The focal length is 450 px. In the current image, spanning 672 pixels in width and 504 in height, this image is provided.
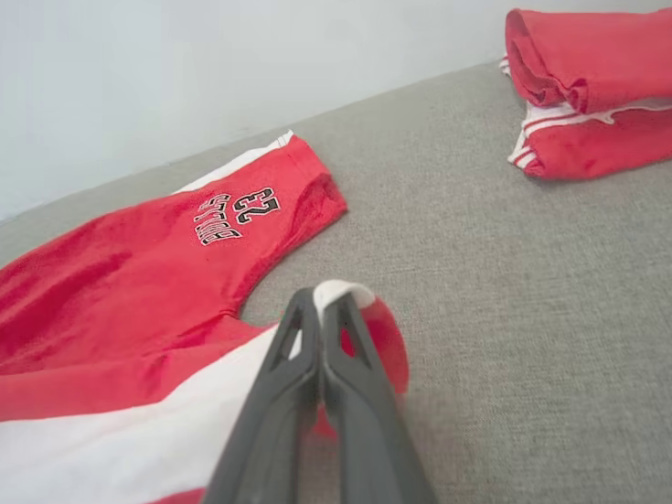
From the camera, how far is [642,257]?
0.195 metres

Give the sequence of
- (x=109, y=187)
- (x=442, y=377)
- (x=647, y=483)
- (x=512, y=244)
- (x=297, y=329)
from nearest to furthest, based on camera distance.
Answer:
(x=297, y=329)
(x=647, y=483)
(x=442, y=377)
(x=512, y=244)
(x=109, y=187)

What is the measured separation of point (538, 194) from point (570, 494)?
153mm

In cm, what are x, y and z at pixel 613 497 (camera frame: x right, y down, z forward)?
(9.2, 8.1, 13.9)

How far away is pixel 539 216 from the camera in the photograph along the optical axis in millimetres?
232

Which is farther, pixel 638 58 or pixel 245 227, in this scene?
pixel 245 227

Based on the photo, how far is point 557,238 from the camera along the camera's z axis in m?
0.218

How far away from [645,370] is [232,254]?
23.0 cm

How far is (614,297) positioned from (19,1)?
0.744 m

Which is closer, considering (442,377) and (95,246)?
(442,377)

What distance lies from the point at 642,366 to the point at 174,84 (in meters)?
0.638

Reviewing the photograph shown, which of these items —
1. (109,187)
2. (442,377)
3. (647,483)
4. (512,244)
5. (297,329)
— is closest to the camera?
(297,329)

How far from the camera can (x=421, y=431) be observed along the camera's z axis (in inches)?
6.95

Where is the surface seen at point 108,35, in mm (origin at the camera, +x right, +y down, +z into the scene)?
(-297, -283, 601)

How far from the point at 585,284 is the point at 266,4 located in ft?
1.666

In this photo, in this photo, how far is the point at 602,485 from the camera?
5.61 inches

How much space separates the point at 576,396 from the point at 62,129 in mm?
786

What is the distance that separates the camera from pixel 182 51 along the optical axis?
60.2 cm

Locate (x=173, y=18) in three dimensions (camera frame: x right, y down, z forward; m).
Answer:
(-0.203, -0.290, 0.577)

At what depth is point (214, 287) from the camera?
0.904 feet

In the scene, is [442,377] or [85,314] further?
[85,314]

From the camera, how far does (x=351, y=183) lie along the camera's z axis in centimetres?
31.6

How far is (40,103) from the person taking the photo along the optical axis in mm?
681
